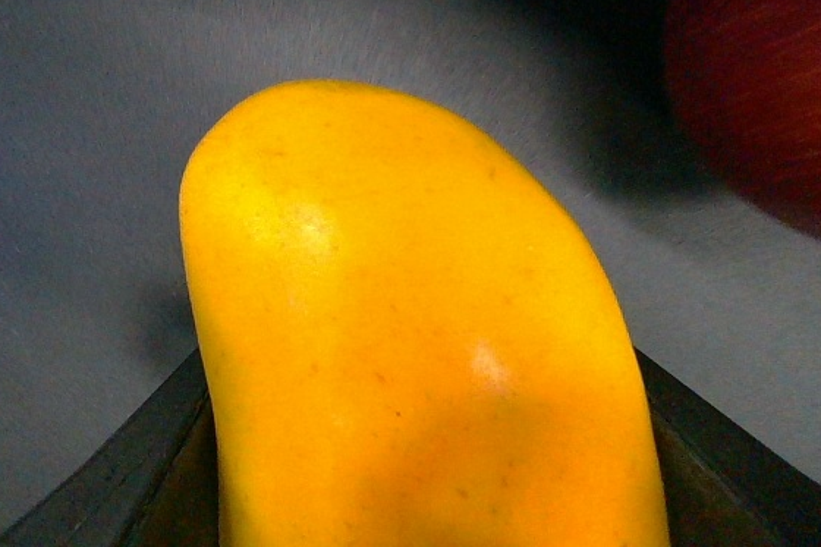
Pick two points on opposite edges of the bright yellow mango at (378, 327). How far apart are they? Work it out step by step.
Actual size ≈ 5.6 cm
Opposite edges: (201, 350), (614, 297)
Size in pixels = √((614 - 201)² + (350 - 297)²) = 416 px
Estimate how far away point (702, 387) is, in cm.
13.2
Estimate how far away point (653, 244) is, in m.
0.13
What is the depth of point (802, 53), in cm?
7.3
